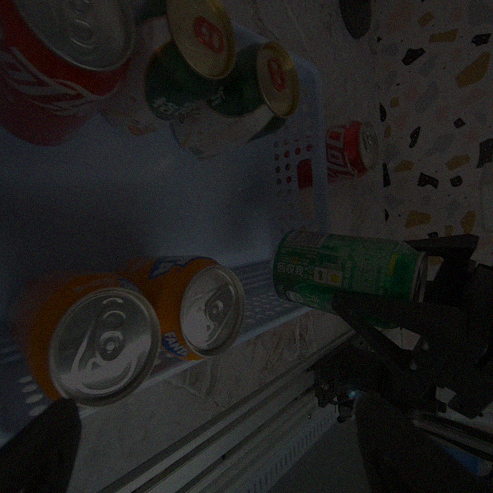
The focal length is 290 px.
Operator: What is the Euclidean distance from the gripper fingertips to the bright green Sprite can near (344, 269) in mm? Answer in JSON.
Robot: {"value_mm": 157}
